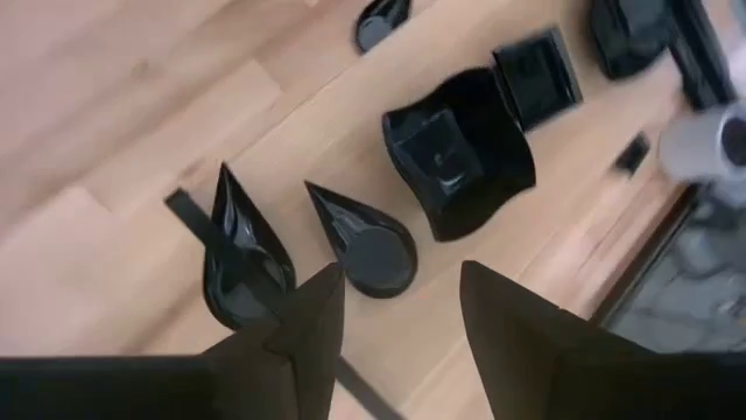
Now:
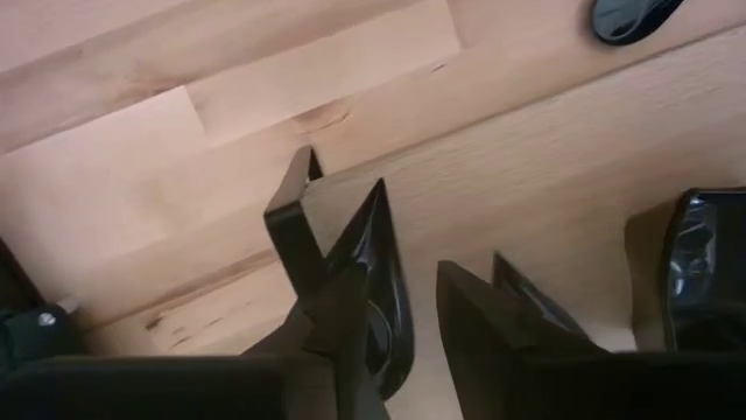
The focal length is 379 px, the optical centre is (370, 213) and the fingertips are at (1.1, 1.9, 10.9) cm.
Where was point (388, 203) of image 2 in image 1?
[234, 177]
